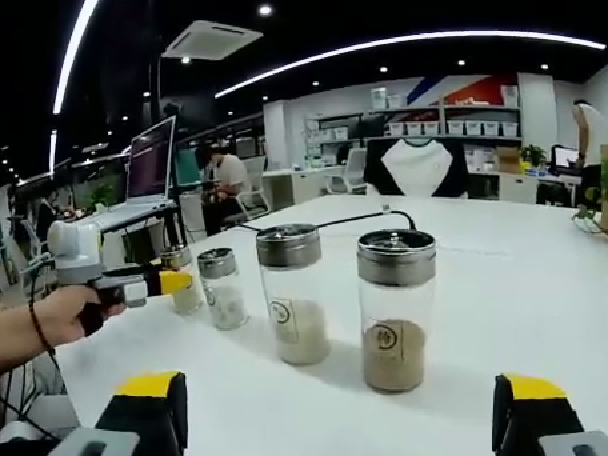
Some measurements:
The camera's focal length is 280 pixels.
How far away does pixel (x=128, y=208) sit from the point where this was shot? Report lengths in centimetres.
76.2cm
How far away does pixel (x=504, y=195) sit from the point where this was shot? Report lengths in centimetres.
215.7cm
How far away does pixel (x=292, y=395) sit from the point where this was shot? Report lengths in centimetres.
20.1cm
How far away does pixel (x=216, y=160) sit from the point where this was shot? Report lengths in centimetres.
241.1cm
How far away does pixel (x=403, y=147) sit from the point where this was shot? Report lengths in centimetres.
118.5cm
How far away does pixel (x=154, y=398) sit from the point where this was shot? Report lengths in centimetres.
7.6cm
